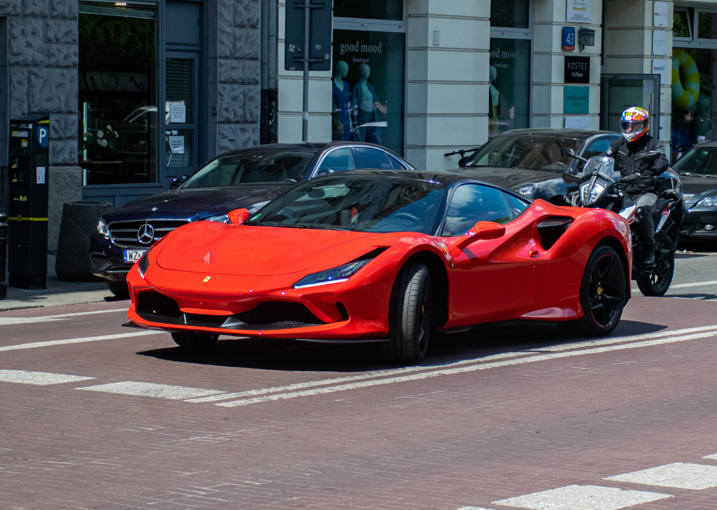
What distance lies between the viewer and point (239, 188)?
14.0 metres

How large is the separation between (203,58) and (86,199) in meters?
2.87

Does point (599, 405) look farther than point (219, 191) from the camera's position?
No

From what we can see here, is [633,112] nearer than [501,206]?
No

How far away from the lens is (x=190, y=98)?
67.1 feet

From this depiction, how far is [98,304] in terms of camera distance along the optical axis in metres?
13.2

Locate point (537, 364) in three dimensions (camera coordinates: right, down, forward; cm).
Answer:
(118, 72, 942)

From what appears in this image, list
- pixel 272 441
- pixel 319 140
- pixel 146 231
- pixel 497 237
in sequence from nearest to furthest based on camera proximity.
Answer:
pixel 272 441 < pixel 497 237 < pixel 146 231 < pixel 319 140

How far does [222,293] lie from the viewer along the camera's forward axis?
8664mm

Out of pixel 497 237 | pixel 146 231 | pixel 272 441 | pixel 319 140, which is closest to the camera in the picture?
pixel 272 441

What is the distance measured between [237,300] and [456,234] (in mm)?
1743

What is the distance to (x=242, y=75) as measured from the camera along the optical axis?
20.5 m

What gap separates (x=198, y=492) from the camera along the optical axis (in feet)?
19.2

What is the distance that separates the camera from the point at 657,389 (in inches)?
335

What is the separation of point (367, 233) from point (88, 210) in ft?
20.2

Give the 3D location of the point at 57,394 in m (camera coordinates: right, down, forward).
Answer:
(-1.68, 0.78, 8.05)

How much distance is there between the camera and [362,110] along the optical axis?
23180 mm

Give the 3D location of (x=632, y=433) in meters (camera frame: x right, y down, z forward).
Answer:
(1.38, 0.90, 7.18)

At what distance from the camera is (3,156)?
17.7 metres

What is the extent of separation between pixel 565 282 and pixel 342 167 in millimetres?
4723

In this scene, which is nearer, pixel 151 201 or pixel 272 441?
pixel 272 441

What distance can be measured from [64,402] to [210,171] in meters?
7.19

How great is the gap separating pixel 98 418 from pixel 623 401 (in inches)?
116
